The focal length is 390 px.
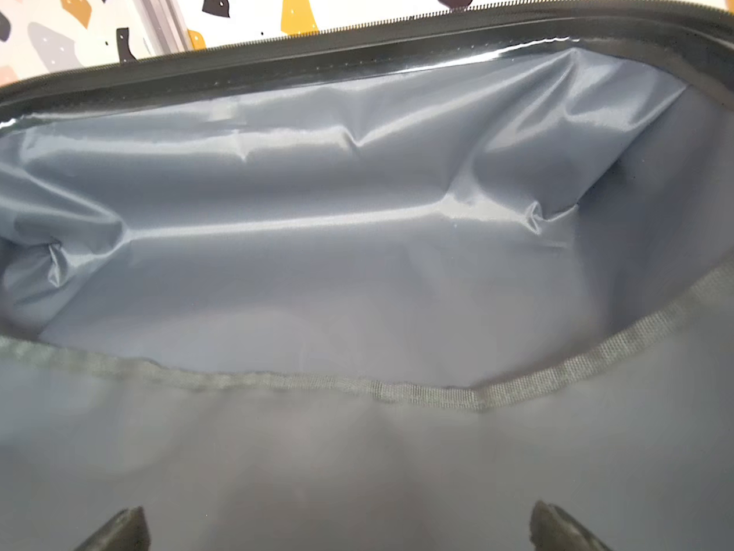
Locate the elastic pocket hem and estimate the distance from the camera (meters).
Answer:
(272,380), 0.209 meters

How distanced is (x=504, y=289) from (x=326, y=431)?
0.425 feet

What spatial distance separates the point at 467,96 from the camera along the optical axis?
0.227 metres

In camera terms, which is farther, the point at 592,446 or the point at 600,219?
the point at 600,219

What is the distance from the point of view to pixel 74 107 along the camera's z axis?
0.226 meters

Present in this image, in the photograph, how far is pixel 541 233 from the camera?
0.268 metres

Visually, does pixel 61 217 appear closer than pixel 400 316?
No

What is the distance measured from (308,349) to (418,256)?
0.095m

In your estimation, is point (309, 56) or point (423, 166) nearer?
point (309, 56)

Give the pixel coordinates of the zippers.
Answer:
[333, 42]

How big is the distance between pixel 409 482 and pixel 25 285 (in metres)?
0.292

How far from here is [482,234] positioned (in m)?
0.272

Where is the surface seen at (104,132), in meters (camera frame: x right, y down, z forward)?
(-0.159, -0.080, 0.231)

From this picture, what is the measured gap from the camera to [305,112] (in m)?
0.231

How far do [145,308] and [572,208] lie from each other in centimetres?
28.8

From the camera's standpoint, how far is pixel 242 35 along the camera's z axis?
0.422 meters

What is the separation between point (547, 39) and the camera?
210mm

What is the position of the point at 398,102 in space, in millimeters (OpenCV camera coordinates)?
(17, -90, 229)

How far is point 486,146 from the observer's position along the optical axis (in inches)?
9.81
